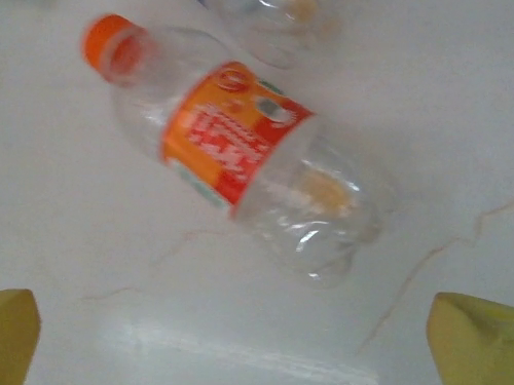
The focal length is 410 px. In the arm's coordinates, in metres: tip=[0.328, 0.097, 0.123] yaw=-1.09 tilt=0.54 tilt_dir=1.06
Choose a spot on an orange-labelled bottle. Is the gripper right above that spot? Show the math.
Orange-labelled bottle: at (241, 151)
Where the gripper would land: (283, 254)
Gap right in the image ≈ -0.015 m
Gap up in the image ≈ 0.038 m
Image right, in the arm's axes = (cos(yaw), sin(yaw)) = (cos(-1.09), sin(-1.09)) = (0.462, -0.887)
Image up, in the arm's axes = (-sin(yaw), cos(yaw)) = (0.887, 0.462)
Move = gap right · image right + gap up · image up = -0.015 · (0.462, -0.887) + 0.038 · (0.887, 0.462) = (0.027, 0.031) m
New position = tip + move = (0.328, 0.097) + (0.027, 0.031) = (0.355, 0.128) m
Length of the move = √(0.027² + 0.031²) = 0.041 m
Lined up (within 0.02 m)? 0.041 ≥ 0.02, so no
